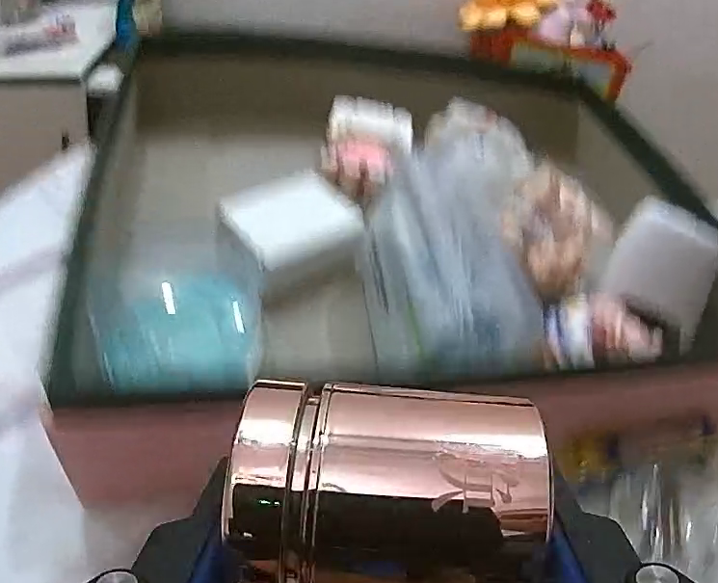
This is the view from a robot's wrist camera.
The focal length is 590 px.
<question>Point (190, 313) vs point (234, 478): is the first one nearer the camera?</question>
<answer>no</answer>
<question>How much more distant from the viewpoint is point (112, 5) than point (79, 487), in inches? Digits only.</question>
<answer>40.1</answer>
<question>Compute the depth of point (47, 398) in camera coordinates. I need it in inches. Digits only.</question>
<answer>5.1</answer>
<question>Estimate how far point (474, 335) lies from point (190, 313) in the physical scene. I need it in inches. Digits only.</question>
<answer>4.0</answer>
<question>Work out how far point (4, 310) is from the camera's viewpoint. I need it in inches. Digits only.</question>
<answer>8.1</answer>
<question>What is the direct line distance between point (4, 310) and point (234, 478), in inches? Digits only.</question>
<answer>6.7</answer>
<question>So how far away from us is point (474, 335) in this picture, in inches? Digits only.</question>
<answer>6.7</answer>
